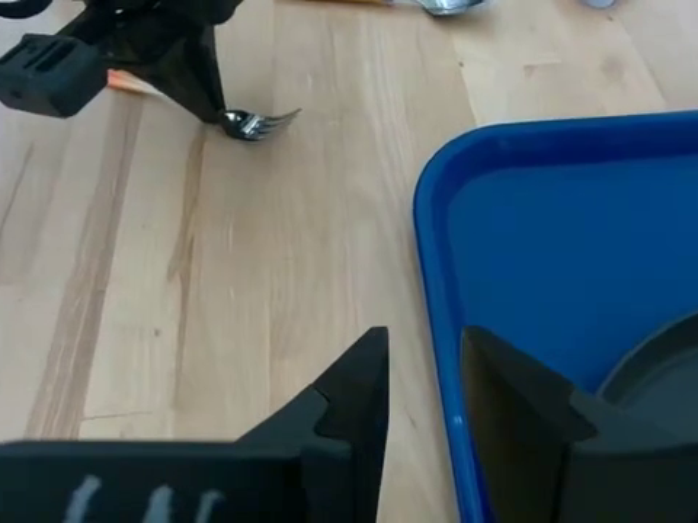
* **vertical error from the tool axis to the fork at pixel (247, 125), wrist view:** 0.03 m up.
* **the fork at pixel (247, 125) L/R of the fingertips:** Left.
* **remaining stroke from fingertips to the fork at pixel (247, 125):** 0.24 m.
